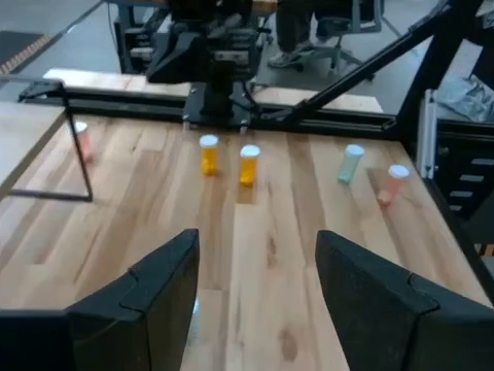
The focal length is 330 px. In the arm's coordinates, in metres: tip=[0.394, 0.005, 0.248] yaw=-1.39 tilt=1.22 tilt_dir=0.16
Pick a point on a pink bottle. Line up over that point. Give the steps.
Pink bottle: pixel (399, 171)
Going straight down, the gripper lands: below the picture
Gap right in the picture ≈ 0.245 m
Gap up in the picture ≈ 0.316 m
Picture right, in the arm's axes = (cos(yaw), sin(yaw)) = (cos(-1.39), sin(-1.39)) = (0.180, -0.984)
Picture up, in the arm's axes = (-sin(yaw), cos(yaw)) = (0.984, 0.180)
Move = gap right · picture right + gap up · picture up = 0.245 · (0.180, -0.984) + 0.316 · (0.984, 0.180) = (0.355, -0.184) m
New position = tip + move = (0.394, 0.005) + (0.355, -0.184) = (0.749, -0.179) m
Distance to move = √(0.355² + (-0.184)²) = 0.400 m
Lined up before moving (within 0.02 m)? 0.400 ≥ 0.02, so no
